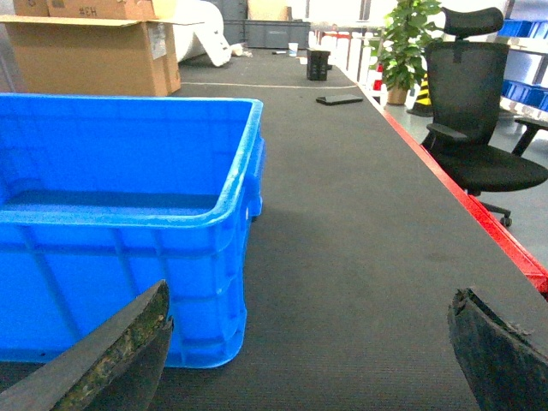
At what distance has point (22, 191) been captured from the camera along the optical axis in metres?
0.575

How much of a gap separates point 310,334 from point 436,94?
183.9 centimetres

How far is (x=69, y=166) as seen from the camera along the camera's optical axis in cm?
55.6

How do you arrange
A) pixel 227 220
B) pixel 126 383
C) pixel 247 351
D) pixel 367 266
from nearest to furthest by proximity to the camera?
pixel 126 383
pixel 227 220
pixel 247 351
pixel 367 266

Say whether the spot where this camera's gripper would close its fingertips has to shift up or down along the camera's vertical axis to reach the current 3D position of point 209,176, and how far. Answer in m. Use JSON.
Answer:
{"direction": "up", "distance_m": 0.080}

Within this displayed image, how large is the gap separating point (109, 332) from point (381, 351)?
0.318 metres

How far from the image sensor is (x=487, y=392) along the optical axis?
0.084 meters

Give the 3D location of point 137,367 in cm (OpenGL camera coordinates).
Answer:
(-3.2, -3.5, -7.7)

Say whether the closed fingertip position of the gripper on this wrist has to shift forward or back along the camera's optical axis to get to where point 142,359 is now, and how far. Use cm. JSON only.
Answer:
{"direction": "back", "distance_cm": 2.3}

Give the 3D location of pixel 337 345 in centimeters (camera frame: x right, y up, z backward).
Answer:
(5.8, -13.4, -34.6)

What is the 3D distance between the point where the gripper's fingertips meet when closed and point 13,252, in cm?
24.7

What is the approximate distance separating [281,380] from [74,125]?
1.539 ft

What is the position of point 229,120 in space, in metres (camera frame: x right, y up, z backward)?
(-0.075, 0.136, -0.508)

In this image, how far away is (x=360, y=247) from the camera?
48.7cm

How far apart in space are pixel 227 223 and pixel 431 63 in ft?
6.270

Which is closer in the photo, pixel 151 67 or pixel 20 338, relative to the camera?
pixel 20 338

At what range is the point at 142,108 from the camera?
502mm

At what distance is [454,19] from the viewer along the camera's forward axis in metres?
1.702

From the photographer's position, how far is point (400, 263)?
18.07 inches

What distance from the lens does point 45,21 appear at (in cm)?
102.7

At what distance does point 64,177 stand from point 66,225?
15.79 inches

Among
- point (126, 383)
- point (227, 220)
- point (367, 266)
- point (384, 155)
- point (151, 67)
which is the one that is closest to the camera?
point (126, 383)

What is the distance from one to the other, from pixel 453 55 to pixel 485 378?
6.890 ft

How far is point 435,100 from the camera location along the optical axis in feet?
6.031

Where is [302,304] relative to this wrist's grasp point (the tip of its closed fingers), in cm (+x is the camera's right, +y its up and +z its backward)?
(1.7, -8.2, -29.0)

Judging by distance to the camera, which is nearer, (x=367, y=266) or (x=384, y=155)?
(x=367, y=266)

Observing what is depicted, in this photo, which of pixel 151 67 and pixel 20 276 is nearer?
pixel 20 276
